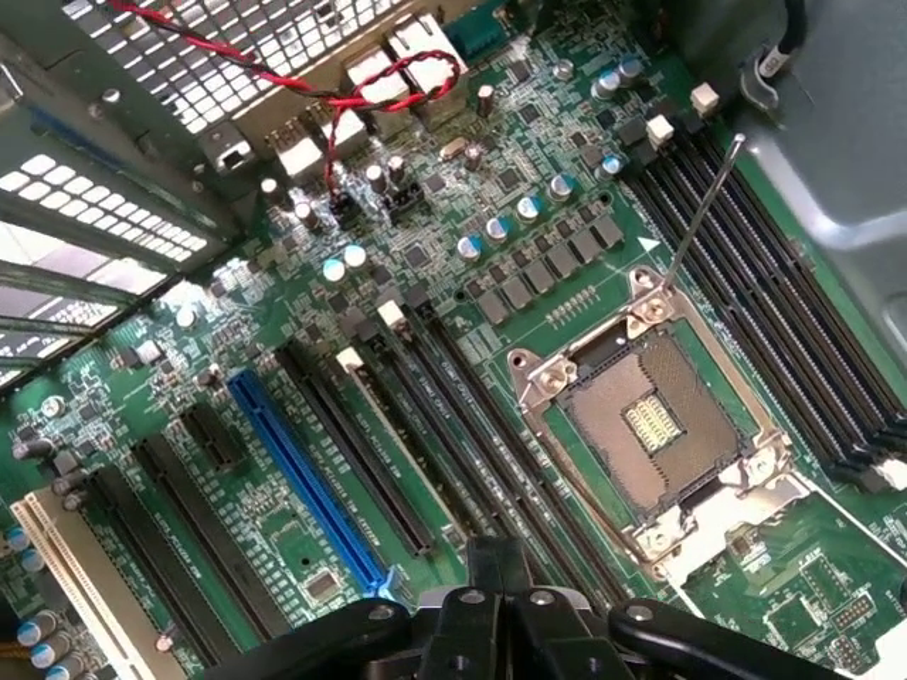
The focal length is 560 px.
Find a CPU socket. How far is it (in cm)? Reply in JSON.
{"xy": [652, 425], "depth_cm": 20.8}
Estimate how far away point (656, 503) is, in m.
0.204
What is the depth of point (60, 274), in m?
0.160
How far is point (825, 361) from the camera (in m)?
0.205
